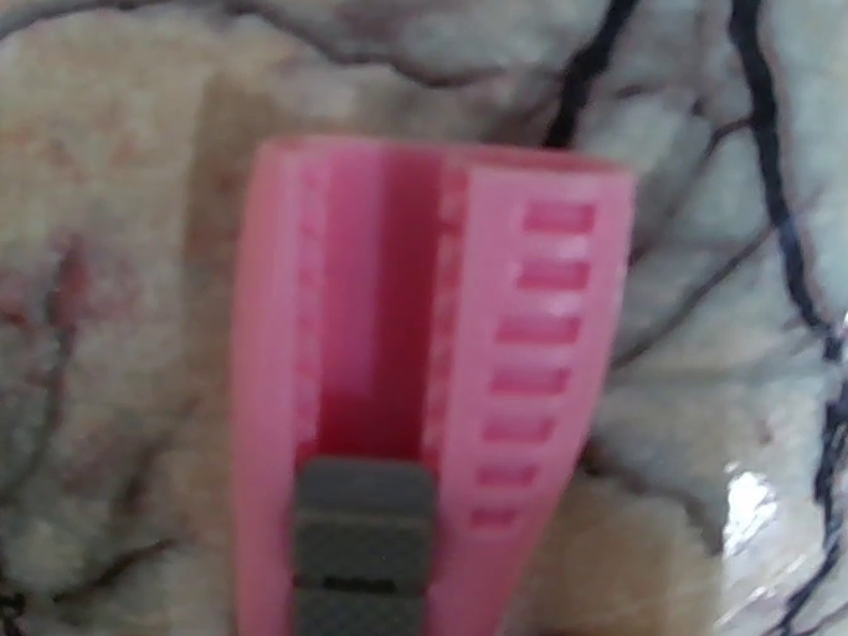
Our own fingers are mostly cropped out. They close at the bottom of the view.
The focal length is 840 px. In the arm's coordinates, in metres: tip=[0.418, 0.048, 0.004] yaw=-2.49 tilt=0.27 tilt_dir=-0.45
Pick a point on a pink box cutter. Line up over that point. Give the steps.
Pink box cutter: pixel (445, 324)
Where the gripper would land: (383, 610)
Offset right in the picture ≈ 0.006 m
Offset up in the picture ≈ 0.042 m
Picture right, in the arm's axes = (cos(yaw), sin(yaw)) = (cos(-2.49), sin(-2.49)) = (-0.795, -0.606)
Picture up, in the arm's axes = (-sin(yaw), cos(yaw)) = (0.606, -0.795)
Move = offset right * picture right + offset up * picture up = 0.006 * (-0.795, -0.606) + 0.042 * (0.606, -0.795) = (0.021, -0.037) m
New position = tip + move = (0.418, 0.048) + (0.021, -0.037) = (0.439, 0.011) m
Distance to move = sqrt(0.021^2 + (-0.037)^2) = 0.043 m
Already lined up (within 0.02 m)? 0.043 >= 0.02, so no
